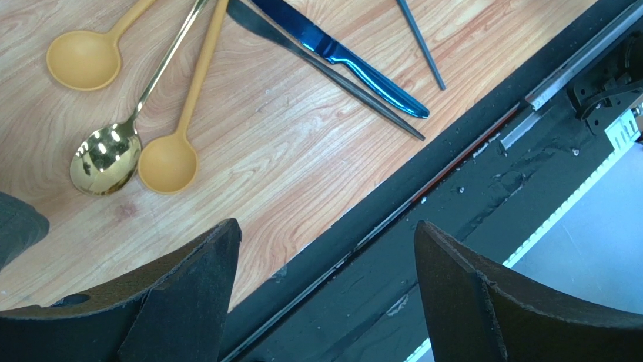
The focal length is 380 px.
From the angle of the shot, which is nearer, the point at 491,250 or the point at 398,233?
the point at 398,233

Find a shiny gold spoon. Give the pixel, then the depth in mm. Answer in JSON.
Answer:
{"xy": [106, 160], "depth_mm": 257}

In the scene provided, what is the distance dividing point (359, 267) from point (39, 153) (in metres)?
0.27

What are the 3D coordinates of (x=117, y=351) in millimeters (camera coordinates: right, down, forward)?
(-34, 29, 64)

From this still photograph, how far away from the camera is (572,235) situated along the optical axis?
426 millimetres

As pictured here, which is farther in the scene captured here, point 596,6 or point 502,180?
point 596,6

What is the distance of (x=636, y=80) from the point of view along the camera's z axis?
40.9cm

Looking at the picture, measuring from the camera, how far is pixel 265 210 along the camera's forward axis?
1.053 ft

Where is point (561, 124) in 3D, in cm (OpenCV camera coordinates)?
(26.1, -6.1, 40.8)

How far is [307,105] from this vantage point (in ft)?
1.06

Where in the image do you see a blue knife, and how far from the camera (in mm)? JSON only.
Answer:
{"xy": [336, 50], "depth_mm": 321}

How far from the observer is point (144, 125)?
0.29m

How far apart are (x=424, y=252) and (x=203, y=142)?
219 millimetres

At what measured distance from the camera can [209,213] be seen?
30.7 centimetres

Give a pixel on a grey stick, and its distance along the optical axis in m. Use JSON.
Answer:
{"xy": [415, 28], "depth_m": 0.342}

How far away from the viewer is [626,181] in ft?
1.46

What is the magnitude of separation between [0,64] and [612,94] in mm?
556

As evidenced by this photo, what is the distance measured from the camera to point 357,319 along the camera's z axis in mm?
354

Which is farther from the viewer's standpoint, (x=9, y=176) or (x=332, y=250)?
(x=332, y=250)

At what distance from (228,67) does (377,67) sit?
0.13 m
